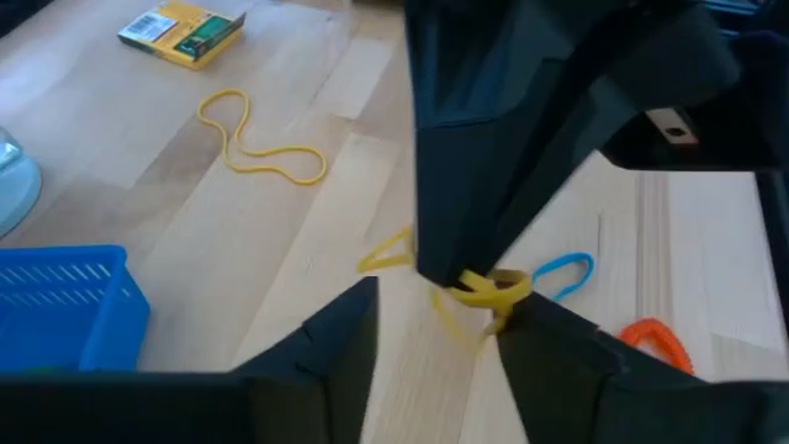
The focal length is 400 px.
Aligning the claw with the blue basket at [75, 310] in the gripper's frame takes 0.22 m left and 0.08 m down.
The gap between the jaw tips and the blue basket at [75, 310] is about 0.26 m.
